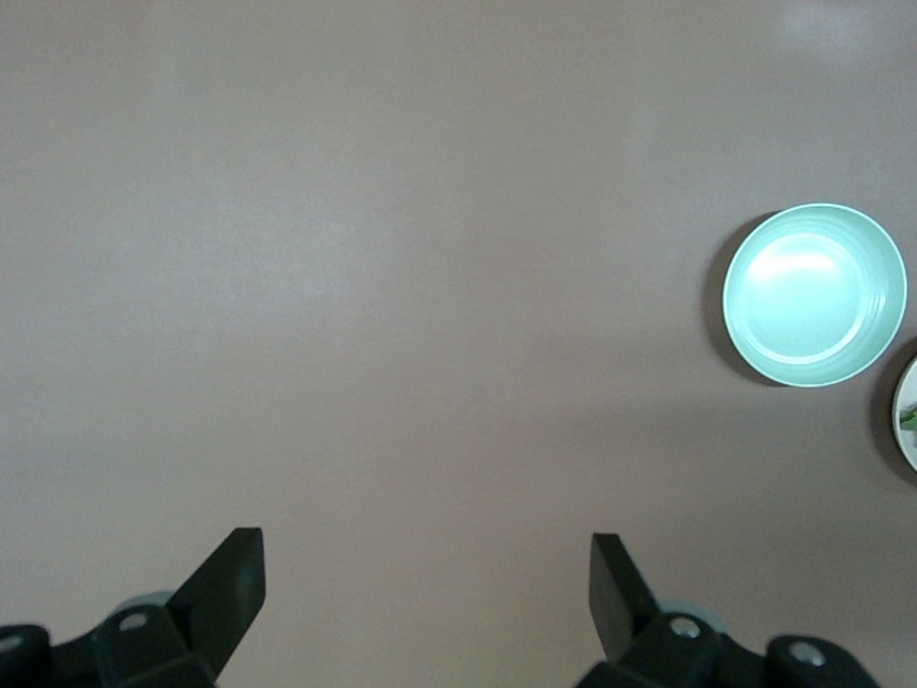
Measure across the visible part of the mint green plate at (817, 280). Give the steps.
Actual size ≈ 19.8 cm
Opposite edges: (815, 204), (815, 386)
Size in the image = 386 - 204 = 182 px
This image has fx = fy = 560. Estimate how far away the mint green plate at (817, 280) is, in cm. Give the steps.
Distance from the camera = focal length * actual size / size in the image = 560 * 19.8 / 182 = 60.9 cm
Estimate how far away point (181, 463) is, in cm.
65.0
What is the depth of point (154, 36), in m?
0.597
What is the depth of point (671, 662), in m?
0.095
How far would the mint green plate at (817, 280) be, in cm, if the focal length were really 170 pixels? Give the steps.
Distance from the camera = focal length * actual size / size in the image = 170 * 19.8 / 182 = 18.5 cm
